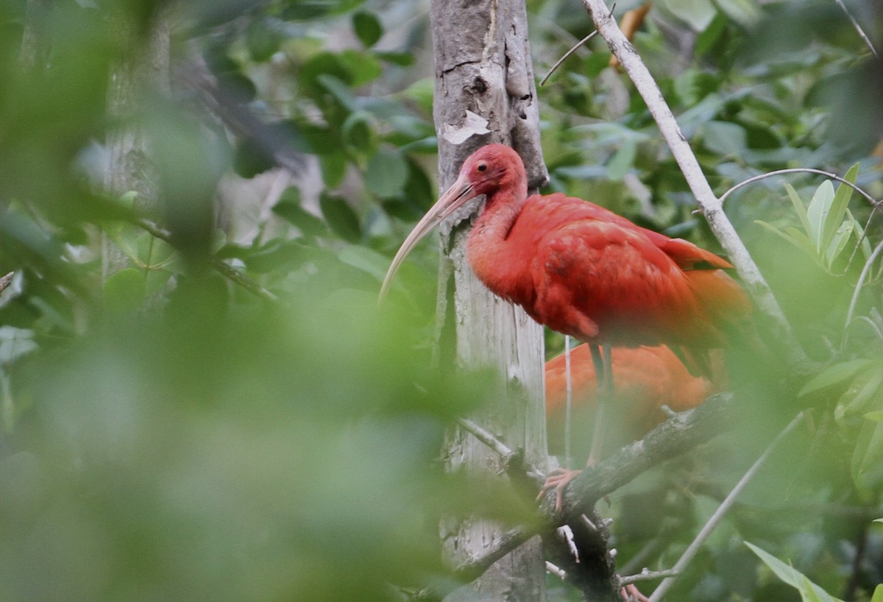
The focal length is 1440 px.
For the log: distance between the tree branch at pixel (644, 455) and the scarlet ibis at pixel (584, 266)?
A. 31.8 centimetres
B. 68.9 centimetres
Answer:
A
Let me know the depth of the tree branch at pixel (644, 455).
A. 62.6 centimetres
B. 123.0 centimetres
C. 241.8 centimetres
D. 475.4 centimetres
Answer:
B
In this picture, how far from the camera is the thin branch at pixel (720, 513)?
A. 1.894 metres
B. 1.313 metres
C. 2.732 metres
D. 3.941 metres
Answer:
B
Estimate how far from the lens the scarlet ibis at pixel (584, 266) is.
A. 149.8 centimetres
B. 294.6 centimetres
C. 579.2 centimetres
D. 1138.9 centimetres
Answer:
A
